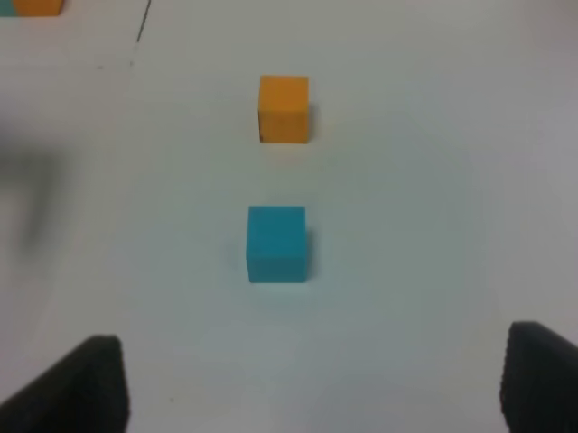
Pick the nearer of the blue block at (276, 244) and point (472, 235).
blue block at (276, 244)
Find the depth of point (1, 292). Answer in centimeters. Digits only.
39.9
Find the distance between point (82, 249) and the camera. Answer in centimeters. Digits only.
42.0
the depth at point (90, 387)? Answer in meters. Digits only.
0.099
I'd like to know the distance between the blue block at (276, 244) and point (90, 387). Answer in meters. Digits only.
0.277
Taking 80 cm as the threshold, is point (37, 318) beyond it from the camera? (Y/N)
N
